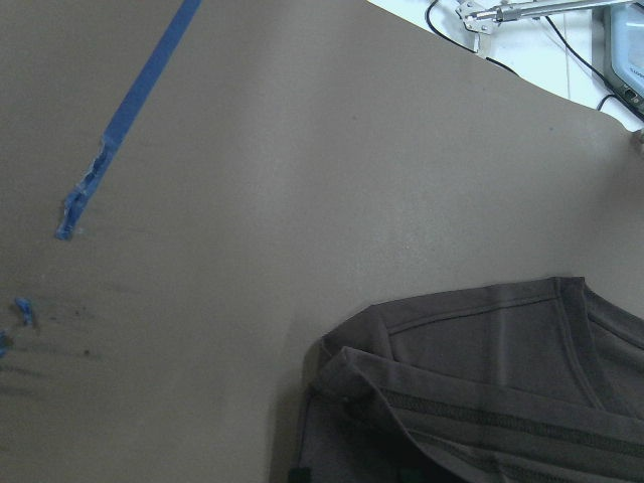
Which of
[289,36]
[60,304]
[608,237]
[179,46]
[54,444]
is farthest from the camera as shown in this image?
[608,237]

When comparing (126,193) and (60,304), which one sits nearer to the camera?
(60,304)

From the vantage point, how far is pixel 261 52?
0.299m

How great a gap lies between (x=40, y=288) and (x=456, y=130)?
272 mm

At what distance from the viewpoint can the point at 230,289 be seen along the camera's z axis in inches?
9.10

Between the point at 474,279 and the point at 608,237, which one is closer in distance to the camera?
the point at 474,279

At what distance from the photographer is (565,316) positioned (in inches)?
11.65

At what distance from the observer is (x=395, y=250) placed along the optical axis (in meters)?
0.274

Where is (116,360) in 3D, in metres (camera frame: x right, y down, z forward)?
(-0.089, 0.050, 0.201)

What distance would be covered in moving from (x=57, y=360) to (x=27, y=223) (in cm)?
6.5

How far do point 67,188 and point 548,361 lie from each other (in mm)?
279

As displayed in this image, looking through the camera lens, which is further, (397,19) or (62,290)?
(397,19)

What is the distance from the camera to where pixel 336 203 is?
27.3 centimetres

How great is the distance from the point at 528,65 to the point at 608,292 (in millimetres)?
368

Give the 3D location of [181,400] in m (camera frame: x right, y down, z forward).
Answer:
(-0.061, 0.068, 0.204)

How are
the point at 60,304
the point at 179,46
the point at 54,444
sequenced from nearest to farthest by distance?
the point at 54,444
the point at 60,304
the point at 179,46

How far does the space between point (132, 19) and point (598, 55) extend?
633 millimetres

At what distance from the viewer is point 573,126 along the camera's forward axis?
38.1 centimetres

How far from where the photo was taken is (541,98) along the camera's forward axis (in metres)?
0.382

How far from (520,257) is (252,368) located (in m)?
0.190

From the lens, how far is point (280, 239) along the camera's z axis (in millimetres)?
251

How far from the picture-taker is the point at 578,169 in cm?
36.1

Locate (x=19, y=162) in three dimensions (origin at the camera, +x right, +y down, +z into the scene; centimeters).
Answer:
(-14.3, -3.9, 22.1)
